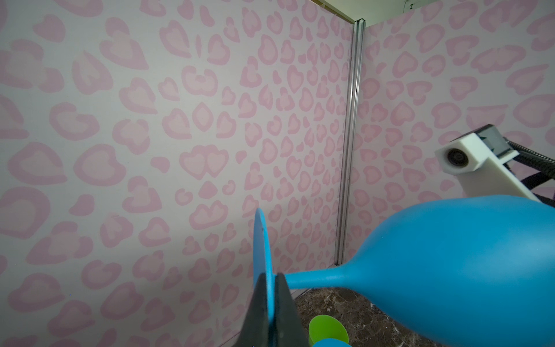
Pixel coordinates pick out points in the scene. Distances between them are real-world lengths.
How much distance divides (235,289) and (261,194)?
0.275 m

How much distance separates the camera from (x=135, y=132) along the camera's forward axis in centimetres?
38.0

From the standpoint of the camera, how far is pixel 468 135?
19.5 centimetres

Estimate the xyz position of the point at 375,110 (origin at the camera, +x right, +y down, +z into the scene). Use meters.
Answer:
(0.408, -0.227, 0.744)

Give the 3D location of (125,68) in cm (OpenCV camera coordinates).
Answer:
(-26.6, -18.0, 35.6)

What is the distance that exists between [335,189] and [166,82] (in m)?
0.709

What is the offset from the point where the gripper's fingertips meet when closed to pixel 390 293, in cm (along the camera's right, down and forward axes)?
(6.4, 0.9, 0.8)

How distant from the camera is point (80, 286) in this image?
35.6 cm

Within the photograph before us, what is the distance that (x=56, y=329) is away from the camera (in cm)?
34.2

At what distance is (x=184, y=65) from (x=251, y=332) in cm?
47.8

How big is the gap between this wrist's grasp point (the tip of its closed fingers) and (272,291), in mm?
18

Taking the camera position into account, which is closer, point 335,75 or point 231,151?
point 231,151

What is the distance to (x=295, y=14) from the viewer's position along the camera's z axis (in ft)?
1.902

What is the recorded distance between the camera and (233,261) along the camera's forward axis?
562 mm

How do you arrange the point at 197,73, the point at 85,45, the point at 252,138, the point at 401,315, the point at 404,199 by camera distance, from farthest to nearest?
the point at 404,199 > the point at 252,138 > the point at 197,73 > the point at 85,45 > the point at 401,315

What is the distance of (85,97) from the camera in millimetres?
329

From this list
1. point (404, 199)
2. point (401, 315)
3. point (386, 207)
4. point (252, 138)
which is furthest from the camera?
point (386, 207)

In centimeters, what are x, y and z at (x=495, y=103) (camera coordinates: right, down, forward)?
(60.6, -17.6, 52.1)

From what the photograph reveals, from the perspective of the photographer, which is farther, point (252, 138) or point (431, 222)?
point (252, 138)

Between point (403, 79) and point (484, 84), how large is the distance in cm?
20.0

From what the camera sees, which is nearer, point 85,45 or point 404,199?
point 85,45

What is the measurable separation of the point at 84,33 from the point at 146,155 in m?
0.204

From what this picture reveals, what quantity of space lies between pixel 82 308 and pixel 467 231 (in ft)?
1.842

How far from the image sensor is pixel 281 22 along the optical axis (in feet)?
1.814

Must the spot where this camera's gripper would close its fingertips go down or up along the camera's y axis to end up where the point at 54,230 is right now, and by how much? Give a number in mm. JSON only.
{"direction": "down", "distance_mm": 39}

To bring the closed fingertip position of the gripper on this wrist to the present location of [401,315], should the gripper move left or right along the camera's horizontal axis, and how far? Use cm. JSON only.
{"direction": "right", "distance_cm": 7.0}

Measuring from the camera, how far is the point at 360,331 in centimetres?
59.7
